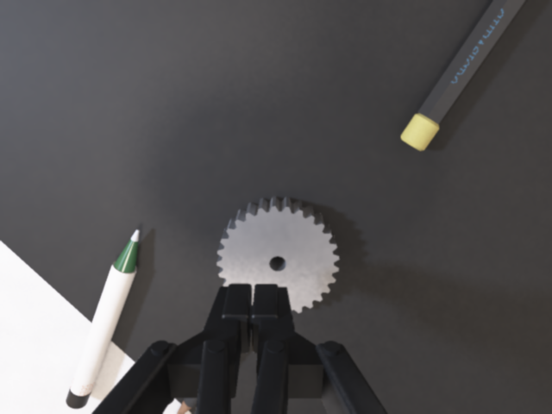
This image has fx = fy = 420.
Query: Depth check: which is nearer the camera, pixel (100, 197) or the pencil seen at (461, 72)?
Result: pencil seen at (461, 72)
Query: Can you tell how far pixel (541, 405) is from the camera? Give it in mm. No need to be exact.
Result: 219
Query: In this picture, how far from the camera is the gear seen at (283, 240)? Give it in mm. No need to be exact.
Result: 176
